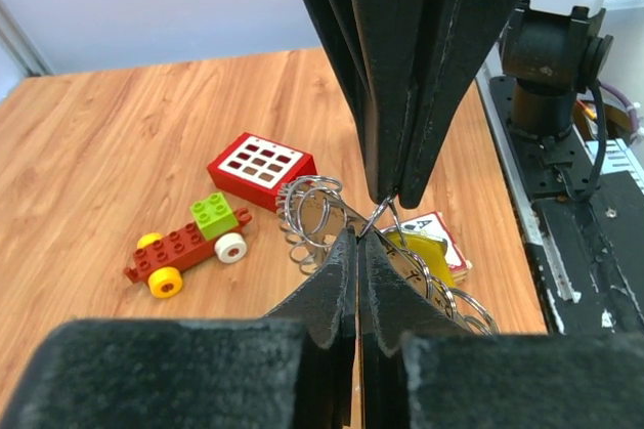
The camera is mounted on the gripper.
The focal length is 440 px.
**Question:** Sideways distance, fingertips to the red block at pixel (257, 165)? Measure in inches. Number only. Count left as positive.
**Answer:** +4.3

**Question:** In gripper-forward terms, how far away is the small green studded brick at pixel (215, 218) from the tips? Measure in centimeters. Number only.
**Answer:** 14.7

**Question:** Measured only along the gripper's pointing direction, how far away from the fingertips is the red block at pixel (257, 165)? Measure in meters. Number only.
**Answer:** 0.225

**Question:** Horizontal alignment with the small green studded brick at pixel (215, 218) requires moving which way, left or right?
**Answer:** left

